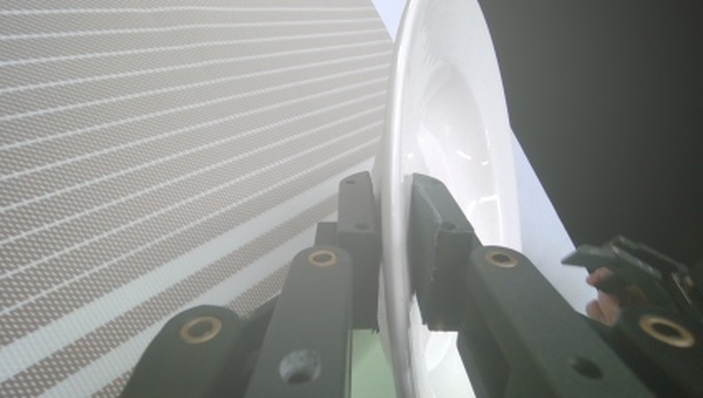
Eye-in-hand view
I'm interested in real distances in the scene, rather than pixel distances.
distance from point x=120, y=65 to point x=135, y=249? about 4.1 inches
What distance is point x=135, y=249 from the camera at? about 6.9 inches
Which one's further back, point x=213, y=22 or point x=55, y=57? point x=213, y=22
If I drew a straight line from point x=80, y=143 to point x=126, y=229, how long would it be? about 1.9 inches
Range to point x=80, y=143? about 6.9 inches
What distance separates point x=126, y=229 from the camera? about 6.9 inches
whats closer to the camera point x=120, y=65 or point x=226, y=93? point x=120, y=65
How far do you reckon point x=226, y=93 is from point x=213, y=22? about 2.2 inches
